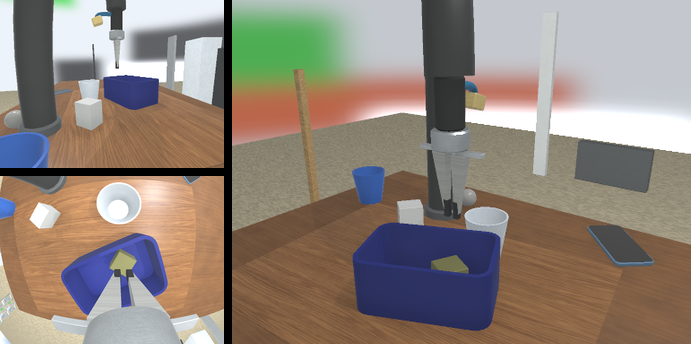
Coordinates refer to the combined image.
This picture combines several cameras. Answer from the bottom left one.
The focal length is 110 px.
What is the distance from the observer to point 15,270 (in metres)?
0.32

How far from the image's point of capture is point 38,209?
202mm

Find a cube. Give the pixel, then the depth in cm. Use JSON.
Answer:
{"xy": [122, 261], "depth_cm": 24.4}

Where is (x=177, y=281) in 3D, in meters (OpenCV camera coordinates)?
(0.210, 0.067, 0.306)

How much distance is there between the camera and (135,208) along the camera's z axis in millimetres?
201

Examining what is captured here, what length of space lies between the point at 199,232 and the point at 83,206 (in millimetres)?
345

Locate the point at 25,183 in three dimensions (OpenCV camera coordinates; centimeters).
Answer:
(-29.4, -25.8, 23.0)

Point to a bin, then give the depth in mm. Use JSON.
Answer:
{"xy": [99, 272], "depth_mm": 302}

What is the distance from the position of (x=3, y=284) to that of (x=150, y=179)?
99.12 inches

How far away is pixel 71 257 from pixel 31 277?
0.19m

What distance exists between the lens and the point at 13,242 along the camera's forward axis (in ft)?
0.95

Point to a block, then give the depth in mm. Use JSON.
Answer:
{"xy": [44, 216], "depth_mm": 207}

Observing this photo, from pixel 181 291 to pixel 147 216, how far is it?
0.881 feet

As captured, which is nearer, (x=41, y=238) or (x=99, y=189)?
(x=99, y=189)

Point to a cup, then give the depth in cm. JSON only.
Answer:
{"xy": [119, 203], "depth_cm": 24.8}

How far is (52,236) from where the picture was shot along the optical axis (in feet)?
0.92

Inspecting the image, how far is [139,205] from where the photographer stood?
178 millimetres

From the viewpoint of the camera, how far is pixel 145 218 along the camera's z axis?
26.0 cm

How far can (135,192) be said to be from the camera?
17.4 cm

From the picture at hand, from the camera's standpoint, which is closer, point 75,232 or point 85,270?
point 75,232
